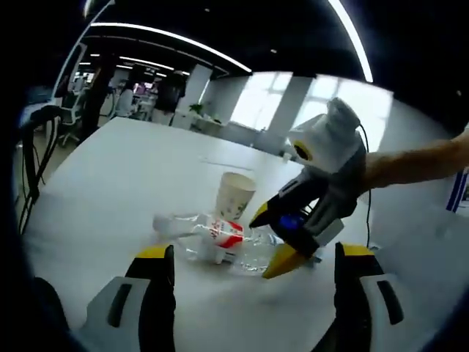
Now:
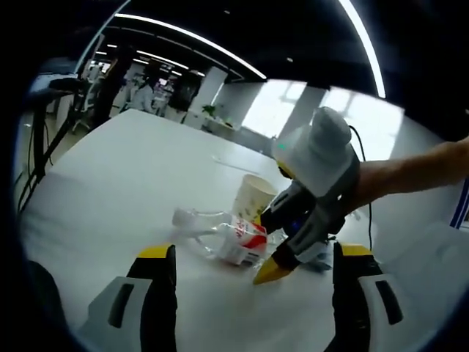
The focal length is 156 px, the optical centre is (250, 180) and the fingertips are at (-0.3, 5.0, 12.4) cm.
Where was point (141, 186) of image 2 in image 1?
[127, 194]
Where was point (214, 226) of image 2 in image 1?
[191, 228]
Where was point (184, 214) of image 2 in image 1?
[162, 219]
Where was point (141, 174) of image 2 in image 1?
[127, 182]
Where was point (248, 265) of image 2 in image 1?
[228, 264]
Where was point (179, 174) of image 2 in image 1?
[164, 179]
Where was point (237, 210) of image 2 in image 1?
[219, 208]
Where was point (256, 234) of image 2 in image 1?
[232, 233]
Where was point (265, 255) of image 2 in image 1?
[243, 253]
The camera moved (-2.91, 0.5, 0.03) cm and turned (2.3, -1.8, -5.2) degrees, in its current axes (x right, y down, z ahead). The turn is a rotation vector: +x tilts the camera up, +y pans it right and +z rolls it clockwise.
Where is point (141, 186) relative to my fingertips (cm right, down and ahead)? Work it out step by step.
Same point in image 1: (127, 194)
Lens distortion: too large to triangulate
Estimated depth ≈ 21.8 cm
Right of the camera ≈ -18.6 cm
Down from the camera ≈ 1.1 cm
Offset = (right, down, depth) − fingertips = (-18.6, 1.1, 21.8) − (-0.3, 5.0, 12.4) = (-18.3, -3.9, 9.4) cm
Would closing now pinch that exact spot? no
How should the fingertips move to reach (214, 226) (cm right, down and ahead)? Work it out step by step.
Same point in image 1: (191, 228)
Lens distortion: too large to triangulate
Estimated depth ≈ 17.1 cm
Right of the camera ≈ -4.1 cm
Down from the camera ≈ 5.3 cm
Offset = (right, down, depth) − fingertips = (-4.1, 5.3, 17.1) − (-0.3, 5.0, 12.4) = (-3.8, 0.3, 4.7) cm
Would closing now pinch that exact spot? no
